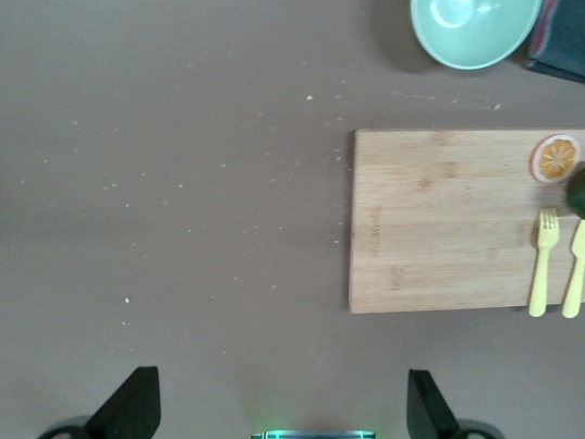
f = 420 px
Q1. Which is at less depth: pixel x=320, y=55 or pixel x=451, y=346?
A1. pixel x=320, y=55

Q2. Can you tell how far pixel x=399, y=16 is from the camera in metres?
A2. 0.429

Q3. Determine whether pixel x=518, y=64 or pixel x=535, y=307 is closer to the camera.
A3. pixel x=518, y=64

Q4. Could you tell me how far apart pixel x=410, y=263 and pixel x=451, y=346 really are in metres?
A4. 0.168

